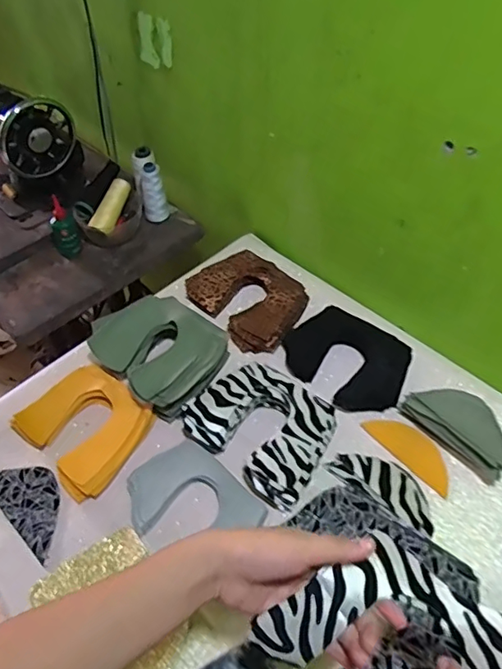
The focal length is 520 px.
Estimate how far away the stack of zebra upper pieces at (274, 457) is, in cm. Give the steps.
Edge pixels: (195, 396), (308, 483)
Physical size ≈ 17.6 cm
Apparent size = sqrt((308 - 195)^2 + (483 - 396)^2) = 143 px
Distance = focal length * physical size / apparent size = 520 * 17.6 / 143 = 64.0 cm
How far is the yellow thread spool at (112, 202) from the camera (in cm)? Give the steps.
Edge pixels: (127, 181), (97, 231)
Physical size ≈ 10.6 cm
Apparent size = sqrt((127 - 97)^2 + (231 - 181)^2) = 58 px
Distance = focal length * physical size / apparent size = 520 * 10.6 / 58 = 95.0 cm
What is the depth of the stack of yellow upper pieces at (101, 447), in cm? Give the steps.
Edge pixels: (61, 485), (150, 409)
Physical size ≈ 15.1 cm
Apparent size = sqrt((150 - 61)^2 + (485 - 409)^2) = 117 px
Distance = focal length * physical size / apparent size = 520 * 15.1 / 117 = 67.1 cm
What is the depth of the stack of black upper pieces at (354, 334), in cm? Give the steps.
Edge pixels: (285, 337), (399, 397)
Physical size ≈ 17.5 cm
Apparent size = sqrt((399 - 285)^2 + (397 - 337)^2) = 129 px
Distance = focal length * physical size / apparent size = 520 * 17.5 / 129 = 70.5 cm
